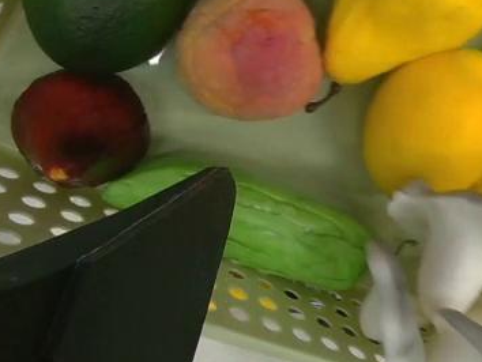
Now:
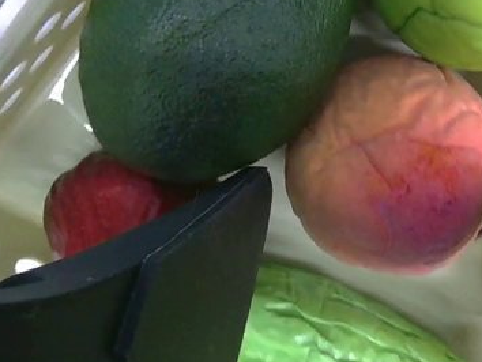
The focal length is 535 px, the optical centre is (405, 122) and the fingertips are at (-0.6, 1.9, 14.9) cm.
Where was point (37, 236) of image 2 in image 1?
[8, 159]
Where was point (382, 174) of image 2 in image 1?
[226, 32]
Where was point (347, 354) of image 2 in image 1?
[252, 204]
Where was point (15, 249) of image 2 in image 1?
out of view
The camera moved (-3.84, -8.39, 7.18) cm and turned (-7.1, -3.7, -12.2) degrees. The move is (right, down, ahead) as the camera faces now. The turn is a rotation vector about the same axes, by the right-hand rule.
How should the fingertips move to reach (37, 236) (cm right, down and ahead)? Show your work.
Match in image 1: (8, 159)
Lens distortion: small
With the camera's turn undone = (8, 159) rotated by (7.1, 3.7, 12.2) degrees = (64, 15)
Disparity in y = 15 - 236 = -221 px
Pixels from centre = 15 - 122 = -107 px
Depth = (focal length * move down - pixels from centre * move ahead) / disparity = (535 * (-8.39) - (-107) * 7.18) / (-221) = (-4488.65 - (-768.26)) / (-221) = -3720.39 / (-221) = 16.8 cm
Right of the camera = (x - centre x) * depth / focal length = (37 - 405) * 16.8 / 535 = -11.6 cm
Down from the camera = (y - centre y) * depth / focal length = (236 - 122) * 16.8 / 535 = 3.6 cm
From the fingertips = (right, down, depth) - fingertips = (-11.6, 3.6, 16.8) - (-0.6, 1.9, 14.9) = (-11.0, 1.7, 1.9) cm
Between the fingers? no
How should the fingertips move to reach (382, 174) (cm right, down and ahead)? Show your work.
Match in image 1: (226, 32)
Lens distortion: small
With the camera's turn undone = (226, 32) rotated by (7.1, 3.7, 12.2) degrees = (289, -68)
Disparity in y = -68 - 174 = -242 px
Pixels from centre = -68 - 122 = -190 px
Depth = (focal length * move down - pixels from centre * move ahead) / disparity = (535 * (-8.39) - (-190) * 7.18) / (-242) = (-4488.65 - (-1364.2)) / (-242) = -3124.45 / (-242) = 12.9 cm
Right of the camera = (x - centre x) * depth / focal length = (382 - 405) * 12.9 / 535 = -0.6 cm
Down from the camera = (y - centre y) * depth / focal length = (174 - 122) * 12.9 / 535 = 1.3 cm
From the fingertips = (right, down, depth) - fingertips = (-0.6, 1.3, 12.9) - (-0.6, 1.9, 14.9) = (0.0, -0.6, -2.0) cm
Between the fingers? no
